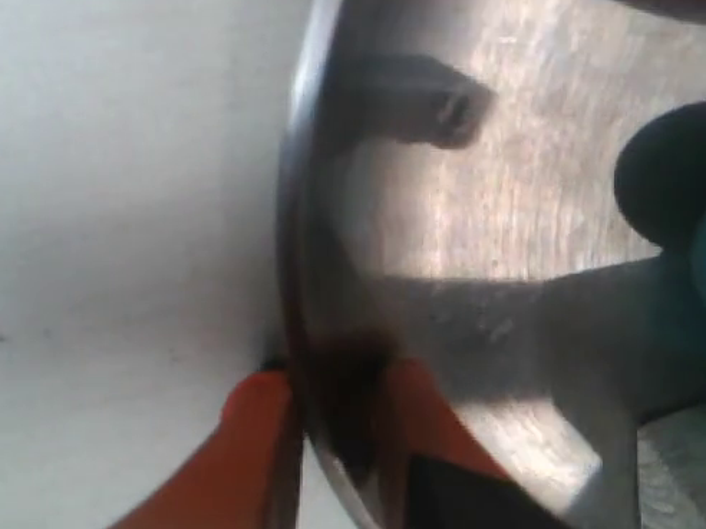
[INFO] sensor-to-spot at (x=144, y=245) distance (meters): 0.11
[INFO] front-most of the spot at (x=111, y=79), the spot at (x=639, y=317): spot at (x=111, y=79)
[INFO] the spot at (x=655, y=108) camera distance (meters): 0.12
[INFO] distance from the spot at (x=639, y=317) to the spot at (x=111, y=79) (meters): 0.10
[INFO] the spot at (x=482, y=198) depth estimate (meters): 0.12
